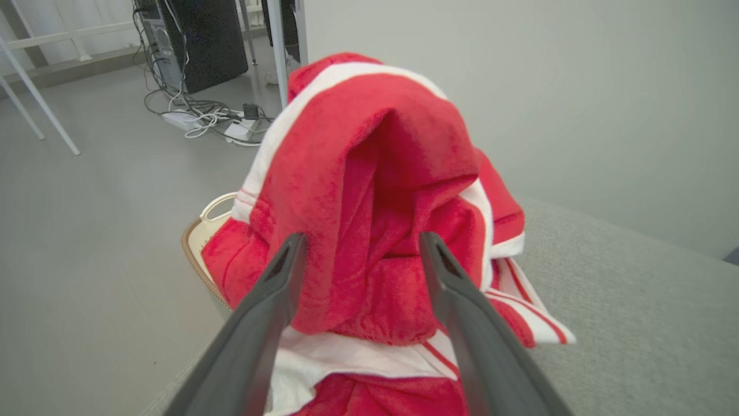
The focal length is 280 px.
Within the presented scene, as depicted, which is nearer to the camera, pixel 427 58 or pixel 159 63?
pixel 427 58

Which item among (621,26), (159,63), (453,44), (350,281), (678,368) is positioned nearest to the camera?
(350,281)

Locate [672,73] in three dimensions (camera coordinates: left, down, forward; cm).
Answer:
(-45.9, -22.3, 40.2)

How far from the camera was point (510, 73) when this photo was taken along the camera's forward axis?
51.7 centimetres

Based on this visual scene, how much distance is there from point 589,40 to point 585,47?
1.0 cm

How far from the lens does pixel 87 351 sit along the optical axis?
55.1cm

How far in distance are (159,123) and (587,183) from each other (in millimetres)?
1719

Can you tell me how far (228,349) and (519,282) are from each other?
0.161 m

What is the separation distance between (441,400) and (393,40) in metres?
0.649

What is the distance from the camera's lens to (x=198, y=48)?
1461 millimetres

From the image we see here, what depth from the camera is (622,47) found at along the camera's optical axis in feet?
1.370

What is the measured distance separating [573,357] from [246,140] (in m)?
1.302

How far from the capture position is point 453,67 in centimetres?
55.9

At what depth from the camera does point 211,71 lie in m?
1.610

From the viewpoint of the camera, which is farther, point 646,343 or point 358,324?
point 646,343

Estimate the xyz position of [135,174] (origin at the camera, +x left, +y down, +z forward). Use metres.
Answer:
(0.883, -0.173, 1.041)

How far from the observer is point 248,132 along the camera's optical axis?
122.6cm

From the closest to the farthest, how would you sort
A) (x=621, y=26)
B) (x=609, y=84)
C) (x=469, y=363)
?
(x=469, y=363)
(x=621, y=26)
(x=609, y=84)

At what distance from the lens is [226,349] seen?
2.41 inches

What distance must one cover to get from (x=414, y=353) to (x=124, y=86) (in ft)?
8.031

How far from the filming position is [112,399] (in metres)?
0.475

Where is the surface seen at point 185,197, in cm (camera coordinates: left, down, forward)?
(62.5, -7.7, 94.8)

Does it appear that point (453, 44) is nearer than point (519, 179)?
Yes
